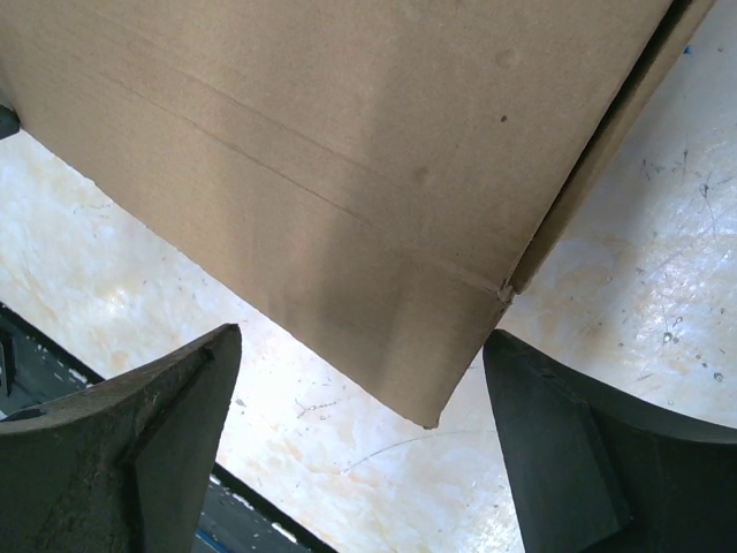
Depth-wise, how much farther is the spot at pixel [274, 288] than the spot at pixel [47, 419]?

Something like 0.087 m.

Depth-wise, how much farther is the spot at pixel [167, 279] than the spot at pixel [599, 348]?

Something like 0.099 m.

Depth-wise, how much farther is the spot at pixel [677, 257] than the spot at pixel [426, 216]?

Something like 0.034 m.

Estimate the camera's range to the spot at pixel [10, 294].

Approximately 0.365 m.

Measure the straight-line distance from the spot at pixel [426, 216] to the spot at pixel [599, 348].

My estimate is 0.101 m.

